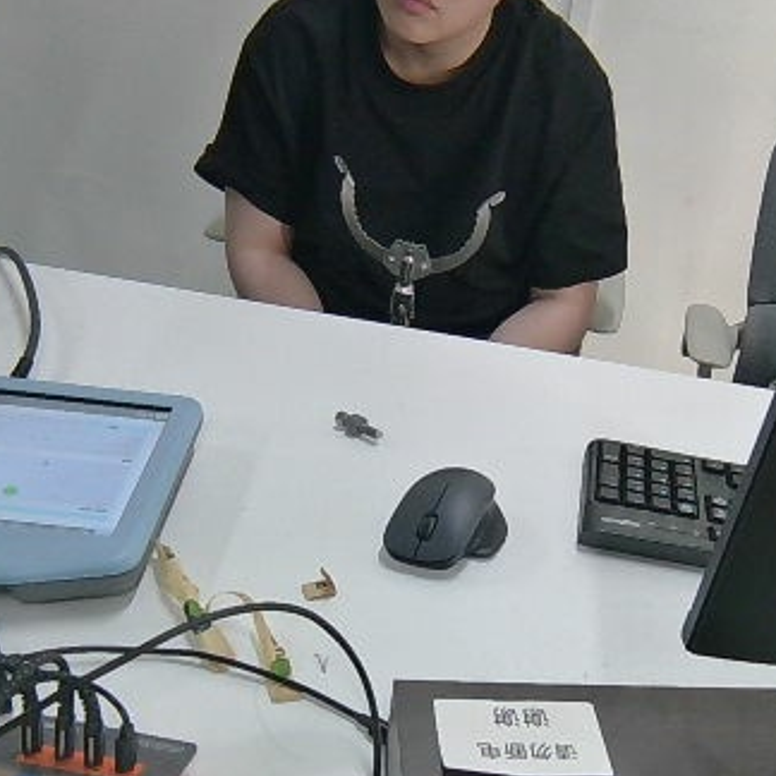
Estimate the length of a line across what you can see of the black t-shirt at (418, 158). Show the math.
Actual size ≈ 51.0 cm
Endpoints: (210, 146), (617, 170)
Size in pixels = sqrt((617 - 210)^2 + (170 - 146)^2) = 408 px
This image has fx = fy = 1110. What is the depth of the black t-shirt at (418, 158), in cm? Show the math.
Depth = focal length * actual size / size in pixels = 1110 * 51.0 / 408 = 138.8 cm
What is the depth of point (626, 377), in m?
1.009
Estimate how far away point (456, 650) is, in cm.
67.3
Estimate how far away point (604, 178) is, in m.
1.368
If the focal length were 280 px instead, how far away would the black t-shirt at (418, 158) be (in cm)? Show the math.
Depth = focal length * actual size / size in pixels = 280 * 51.0 / 408 = 35.0 cm
